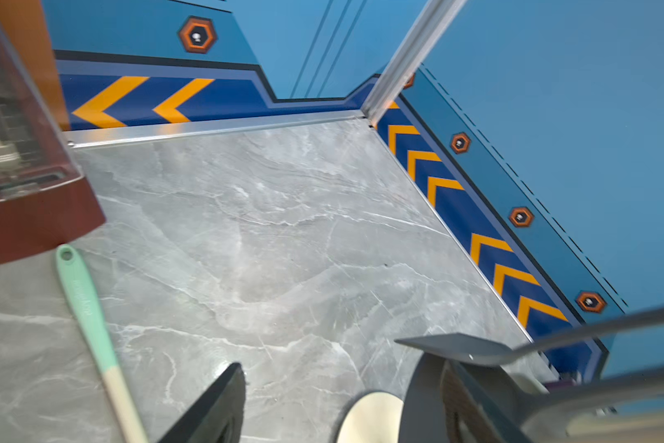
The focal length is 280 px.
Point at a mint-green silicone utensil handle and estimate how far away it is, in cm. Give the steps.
Location: (72, 269)
Edge pixels: (63, 244), (108, 369)
Span in the image = sqrt((108 - 63)^2 + (369 - 244)^2) = 133 px
True span: about 11.7 cm
Distance = focal length * true span / span in the image = 280 * 11.7 / 133 = 24.6 cm
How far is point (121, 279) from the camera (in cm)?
26.8
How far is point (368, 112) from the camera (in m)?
0.74
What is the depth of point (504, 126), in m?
0.57
